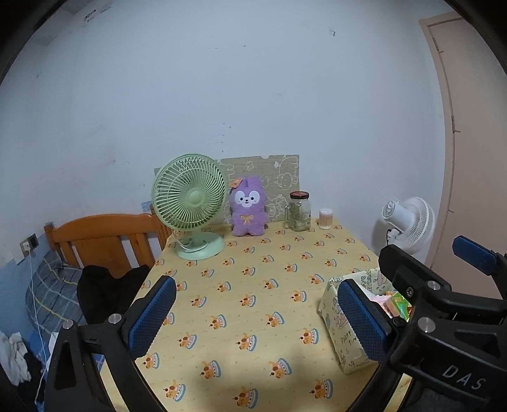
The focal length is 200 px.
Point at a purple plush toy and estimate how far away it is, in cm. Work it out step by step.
Pixel: (247, 201)
Endpoints: (246, 176), (250, 234)
Span in the image = sqrt((250 - 246)^2 + (234 - 176)^2) = 58 px
True span ≈ 22.1 cm
Distance from the camera = focal length * true span / span in the image = 200 * 22.1 / 58 = 76.2 cm
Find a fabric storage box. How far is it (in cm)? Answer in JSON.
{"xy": [352, 358], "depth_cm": 20.3}
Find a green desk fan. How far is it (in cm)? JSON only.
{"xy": [189, 186], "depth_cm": 47.8}
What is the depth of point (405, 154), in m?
0.766
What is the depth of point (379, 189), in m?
0.826
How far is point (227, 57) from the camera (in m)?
0.558
